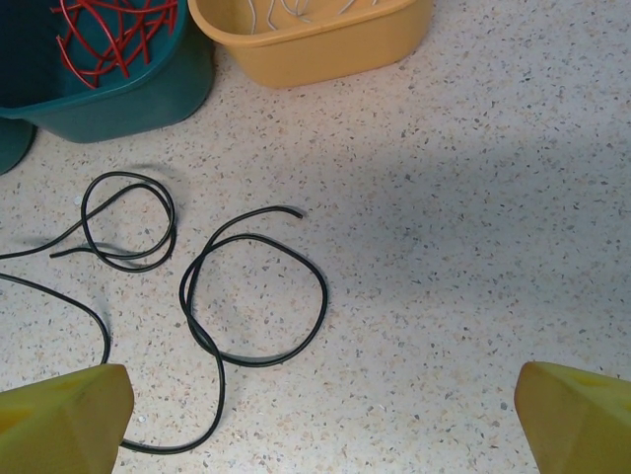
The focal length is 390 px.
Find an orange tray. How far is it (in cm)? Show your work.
Pixel: (325, 49)
Edge pixels: (219, 44), (419, 44)
Size in pixels = 419 - 219 = 200 px
Actual size ~ 13.2 cm
Distance = focal length * actual size / size in pixels = 390 * 13.2 / 200 = 25.7 cm
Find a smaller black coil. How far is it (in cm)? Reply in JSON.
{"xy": [128, 176], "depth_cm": 27.2}
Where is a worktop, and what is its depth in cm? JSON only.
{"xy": [473, 218], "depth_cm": 23.6}
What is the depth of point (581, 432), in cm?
7.2
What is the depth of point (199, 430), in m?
0.24
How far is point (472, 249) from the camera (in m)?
0.23
